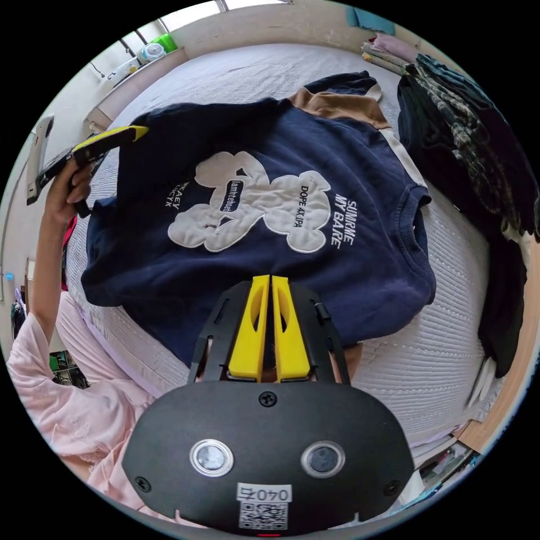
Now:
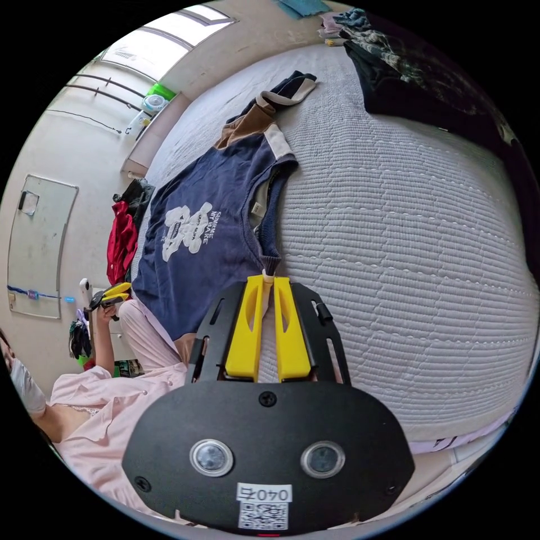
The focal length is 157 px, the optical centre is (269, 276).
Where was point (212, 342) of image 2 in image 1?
on the gripper
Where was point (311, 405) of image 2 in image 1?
on the gripper
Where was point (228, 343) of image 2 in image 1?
on the gripper
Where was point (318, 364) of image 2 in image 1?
on the gripper
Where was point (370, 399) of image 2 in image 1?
on the gripper
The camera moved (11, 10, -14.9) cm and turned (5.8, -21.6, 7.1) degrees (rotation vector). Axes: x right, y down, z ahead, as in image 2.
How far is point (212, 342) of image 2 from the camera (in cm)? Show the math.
In image 1: it moves with the camera, so can't triangulate
Estimated depth ≈ 6.9 cm
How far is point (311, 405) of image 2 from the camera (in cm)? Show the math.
In image 1: it moves with the camera, so can't triangulate
Estimated depth ≈ 4.1 cm
